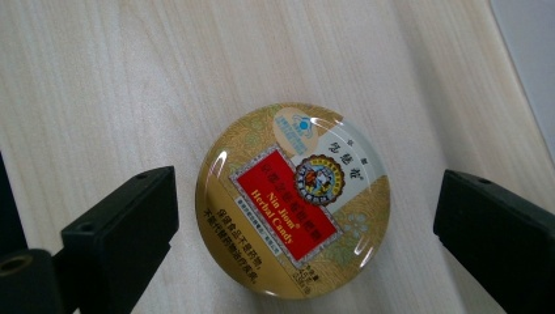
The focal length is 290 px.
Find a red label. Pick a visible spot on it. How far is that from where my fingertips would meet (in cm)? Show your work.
Where the fingertips would meet: pixel (299, 178), depth ≈ 11.2 cm
Red label: pixel (297, 220), depth ≈ 10.0 cm
Forward = object depth - fingertip depth = 10.0 - 11.2 = -1.2 cm
Right of the fingertips ≈ -0.2 cm
Down from the fingertips ≈ 1.4 cm
Straight-line distance = √(forward² + right² + down²) = √((-1.2)² + (-0.2)² + 1.4²) = 1.9 cm
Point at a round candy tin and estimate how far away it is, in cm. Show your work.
Location: (293, 183)
Opposite edges: (223, 133), (360, 270)
Apparent size = √((360 - 223)² + (270 - 133)²) = 194 px
Real size ≈ 6.8 cm
Distance from the camera = focal length · real size / apparent size = 290 · 6.8 / 194 = 10.2 cm
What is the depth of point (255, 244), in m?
0.099
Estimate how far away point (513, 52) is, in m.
0.131
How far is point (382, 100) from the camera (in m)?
0.128
